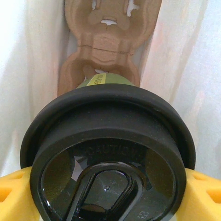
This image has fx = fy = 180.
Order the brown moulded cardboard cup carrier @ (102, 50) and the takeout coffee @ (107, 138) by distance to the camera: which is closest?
Going with the takeout coffee.
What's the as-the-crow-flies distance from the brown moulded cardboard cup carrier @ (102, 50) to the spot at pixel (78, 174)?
Close to 7.3 inches.
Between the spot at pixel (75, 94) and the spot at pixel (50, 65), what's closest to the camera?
Looks like the spot at pixel (75, 94).
